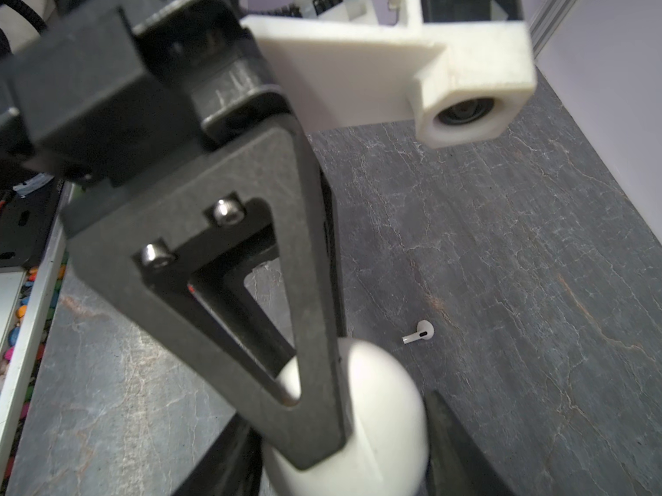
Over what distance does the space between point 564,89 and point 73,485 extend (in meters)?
0.81

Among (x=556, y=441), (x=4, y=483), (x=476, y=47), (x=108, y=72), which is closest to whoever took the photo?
(x=108, y=72)

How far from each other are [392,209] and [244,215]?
29.3 centimetres

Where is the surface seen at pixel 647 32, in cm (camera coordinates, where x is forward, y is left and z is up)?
(40.9, -47.2, 30.0)

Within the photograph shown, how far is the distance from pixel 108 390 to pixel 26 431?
5.0cm

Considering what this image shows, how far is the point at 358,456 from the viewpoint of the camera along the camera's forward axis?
0.08 m

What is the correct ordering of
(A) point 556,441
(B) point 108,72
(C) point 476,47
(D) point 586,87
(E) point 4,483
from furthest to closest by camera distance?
(D) point 586,87 → (A) point 556,441 → (E) point 4,483 → (C) point 476,47 → (B) point 108,72

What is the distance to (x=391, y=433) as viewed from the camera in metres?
0.08

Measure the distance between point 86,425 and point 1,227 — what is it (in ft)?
0.59

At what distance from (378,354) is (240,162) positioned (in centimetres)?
6.3

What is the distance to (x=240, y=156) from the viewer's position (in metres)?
0.07

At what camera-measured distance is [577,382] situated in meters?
0.28

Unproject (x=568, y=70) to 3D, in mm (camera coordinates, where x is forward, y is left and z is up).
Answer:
(518, -442, 308)

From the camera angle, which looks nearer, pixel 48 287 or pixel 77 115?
pixel 77 115

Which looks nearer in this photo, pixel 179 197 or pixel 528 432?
pixel 179 197

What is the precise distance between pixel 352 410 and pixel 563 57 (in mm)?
727

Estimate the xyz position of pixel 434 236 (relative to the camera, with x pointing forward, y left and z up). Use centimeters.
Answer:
(33.9, -12.3, 1.3)

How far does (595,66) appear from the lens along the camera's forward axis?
1.562ft

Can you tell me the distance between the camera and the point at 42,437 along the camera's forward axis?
0.706 feet

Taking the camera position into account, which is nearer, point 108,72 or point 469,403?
point 108,72

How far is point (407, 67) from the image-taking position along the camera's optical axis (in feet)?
0.28

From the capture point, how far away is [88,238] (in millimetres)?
72

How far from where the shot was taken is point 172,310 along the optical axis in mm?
74
